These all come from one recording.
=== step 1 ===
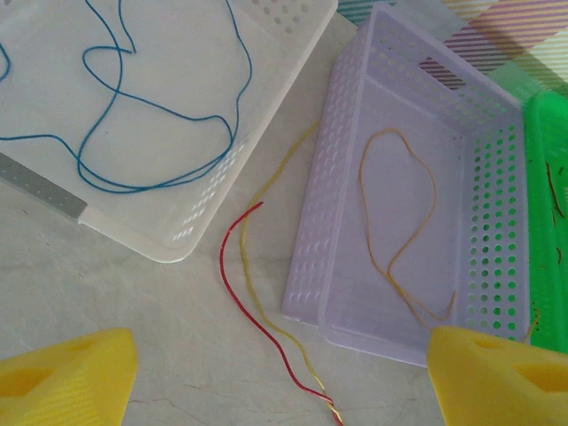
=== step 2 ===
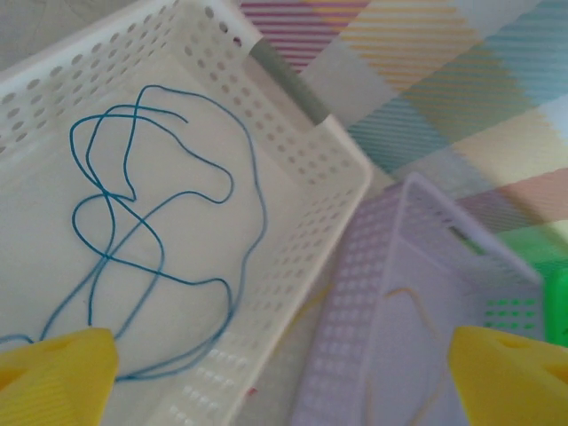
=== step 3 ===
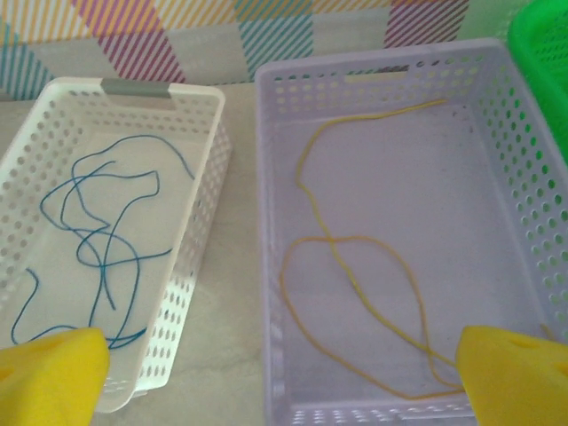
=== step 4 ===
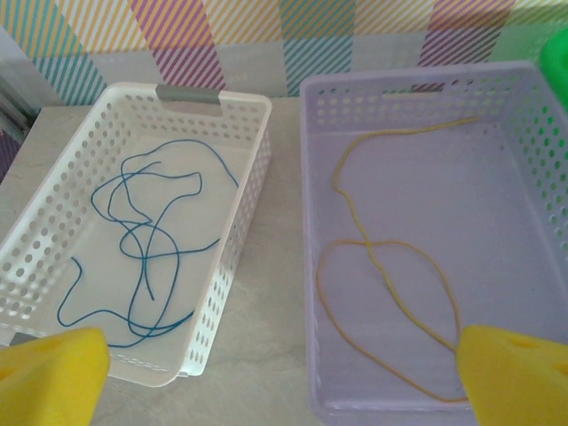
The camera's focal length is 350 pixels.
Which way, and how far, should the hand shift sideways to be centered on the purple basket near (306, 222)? right by 23 mm
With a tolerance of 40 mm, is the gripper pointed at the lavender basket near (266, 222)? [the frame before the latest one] no
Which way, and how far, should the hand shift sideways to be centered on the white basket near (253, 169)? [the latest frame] left by 26 mm
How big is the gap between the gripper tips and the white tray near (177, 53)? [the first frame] 315 mm
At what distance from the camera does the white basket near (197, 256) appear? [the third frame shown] 343 mm
